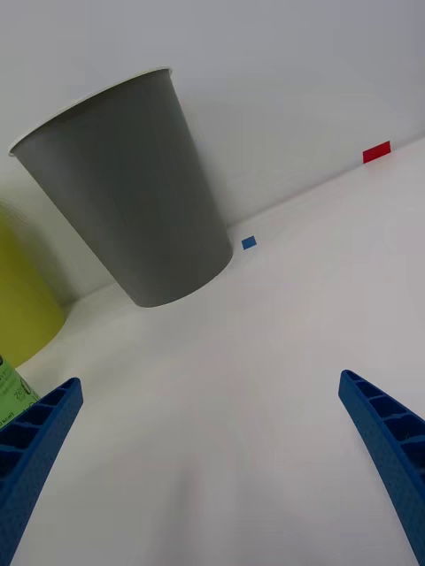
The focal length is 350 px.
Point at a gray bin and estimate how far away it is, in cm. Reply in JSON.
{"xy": [133, 195], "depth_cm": 36.0}
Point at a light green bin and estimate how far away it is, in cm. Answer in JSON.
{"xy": [21, 301], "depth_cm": 46.2}
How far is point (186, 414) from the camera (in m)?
0.25
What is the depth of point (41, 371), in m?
0.42
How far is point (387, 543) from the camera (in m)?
0.14
